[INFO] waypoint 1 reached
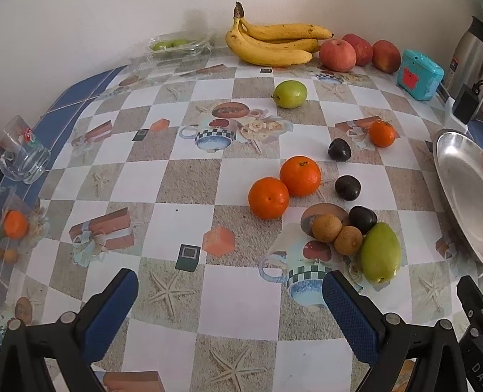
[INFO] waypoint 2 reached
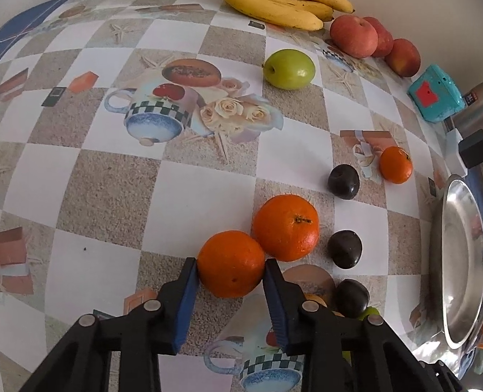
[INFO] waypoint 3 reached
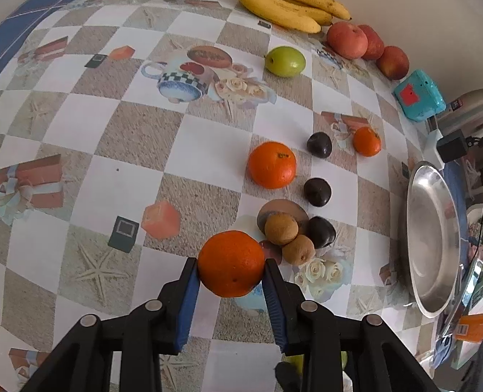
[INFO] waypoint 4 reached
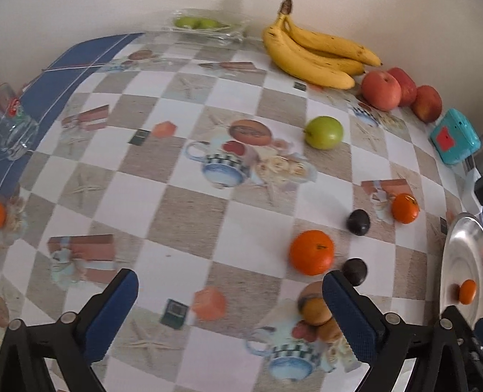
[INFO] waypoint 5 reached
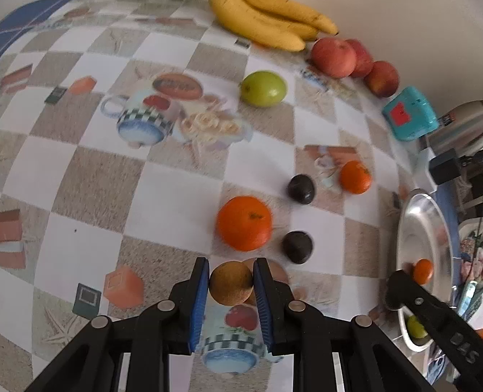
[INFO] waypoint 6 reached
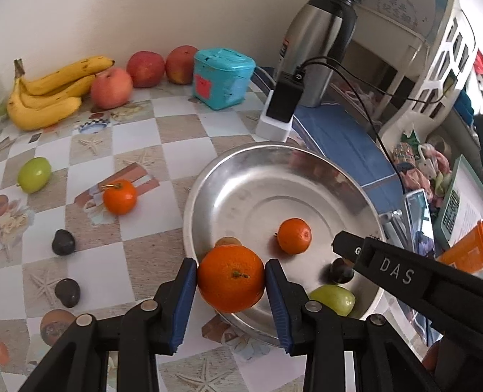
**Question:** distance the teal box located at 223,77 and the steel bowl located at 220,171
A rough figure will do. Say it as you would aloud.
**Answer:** one hundred fifty-eight millimetres

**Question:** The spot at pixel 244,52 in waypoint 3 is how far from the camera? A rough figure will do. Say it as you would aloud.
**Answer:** two hundred thirty-six millimetres

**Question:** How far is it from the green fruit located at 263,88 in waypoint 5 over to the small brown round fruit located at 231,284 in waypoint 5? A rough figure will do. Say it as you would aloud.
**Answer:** one hundred seventy-five millimetres

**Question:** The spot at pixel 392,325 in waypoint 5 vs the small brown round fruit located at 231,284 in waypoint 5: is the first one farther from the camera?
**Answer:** yes

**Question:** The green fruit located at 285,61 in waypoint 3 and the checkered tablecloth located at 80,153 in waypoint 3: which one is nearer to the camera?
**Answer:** the checkered tablecloth

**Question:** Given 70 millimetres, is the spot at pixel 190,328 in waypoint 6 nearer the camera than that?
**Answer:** no

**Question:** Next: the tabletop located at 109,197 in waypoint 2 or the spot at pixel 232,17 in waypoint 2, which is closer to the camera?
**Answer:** the tabletop located at 109,197 in waypoint 2

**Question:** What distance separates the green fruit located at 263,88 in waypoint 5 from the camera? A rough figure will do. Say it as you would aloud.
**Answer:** one hundred ninety-six millimetres

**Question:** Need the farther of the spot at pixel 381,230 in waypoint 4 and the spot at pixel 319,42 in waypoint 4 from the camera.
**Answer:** the spot at pixel 319,42 in waypoint 4

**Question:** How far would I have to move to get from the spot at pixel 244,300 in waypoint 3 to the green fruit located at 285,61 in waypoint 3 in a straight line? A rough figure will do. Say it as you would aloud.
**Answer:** two hundred forty-two millimetres

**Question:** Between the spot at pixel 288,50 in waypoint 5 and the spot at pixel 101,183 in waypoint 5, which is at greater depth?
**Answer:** the spot at pixel 288,50 in waypoint 5

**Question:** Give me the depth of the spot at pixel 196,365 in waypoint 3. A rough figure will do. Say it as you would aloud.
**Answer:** one hundred thirty-seven millimetres

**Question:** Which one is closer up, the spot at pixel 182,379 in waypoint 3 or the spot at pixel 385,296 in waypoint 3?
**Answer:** the spot at pixel 182,379 in waypoint 3

